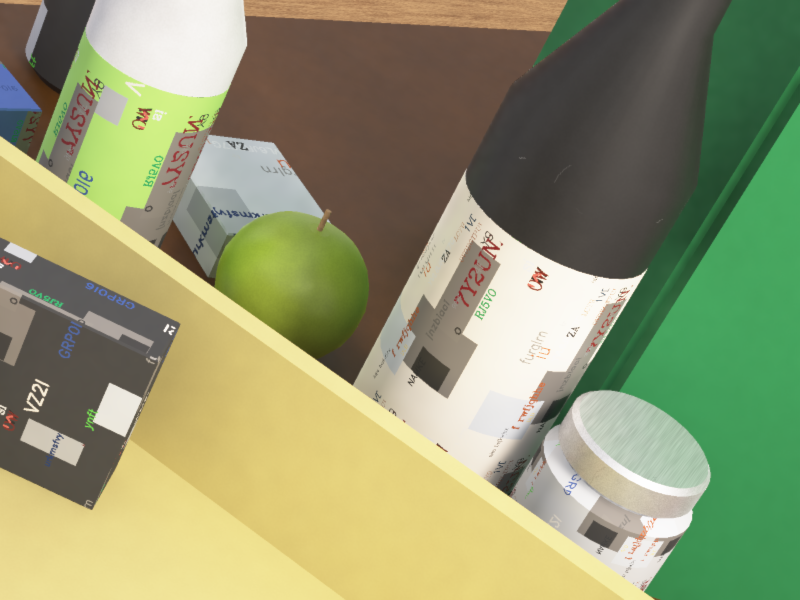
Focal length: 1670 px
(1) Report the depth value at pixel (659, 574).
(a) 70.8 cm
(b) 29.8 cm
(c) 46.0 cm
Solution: (a) 70.8 cm
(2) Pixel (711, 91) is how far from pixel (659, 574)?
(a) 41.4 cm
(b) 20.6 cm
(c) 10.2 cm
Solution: (b) 20.6 cm
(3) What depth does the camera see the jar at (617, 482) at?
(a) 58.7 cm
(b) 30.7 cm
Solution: (a) 58.7 cm
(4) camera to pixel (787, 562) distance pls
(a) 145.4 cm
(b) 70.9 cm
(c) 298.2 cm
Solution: (b) 70.9 cm
